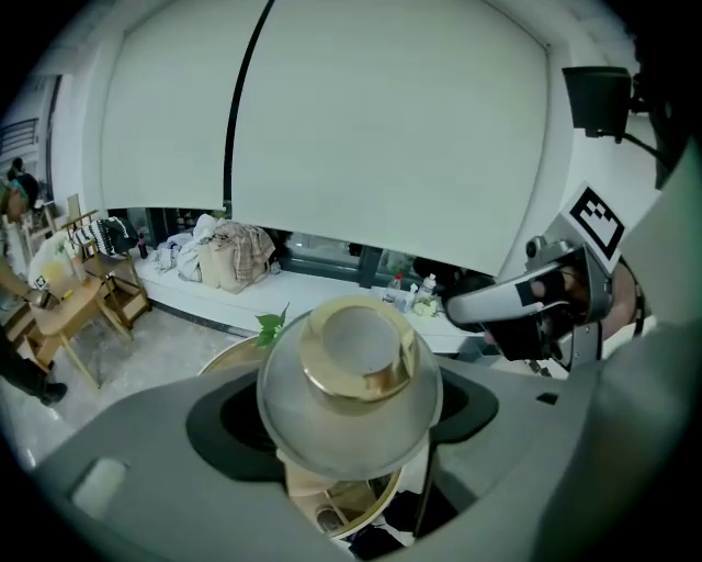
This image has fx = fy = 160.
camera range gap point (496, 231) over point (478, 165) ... 6.8 inches
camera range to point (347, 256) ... 45.7 inches
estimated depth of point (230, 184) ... 27.3 inches
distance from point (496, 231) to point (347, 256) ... 39.3 inches
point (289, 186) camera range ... 28.1 inches
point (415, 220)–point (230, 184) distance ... 38.7 inches
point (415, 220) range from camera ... 31.3 inches
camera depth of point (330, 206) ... 30.2 inches
